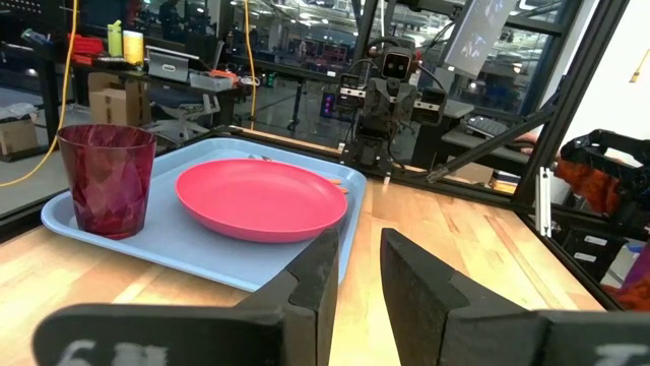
Pointing the fingers straight at the tray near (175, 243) calls for a shift of 7.7 in to the left and 5.7 in down.
The tray lies ahead of the gripper tips, along the gripper axis, by 10.0 in.
From the end effector fingertips to the cup near (107, 150) it is 12.9 in.
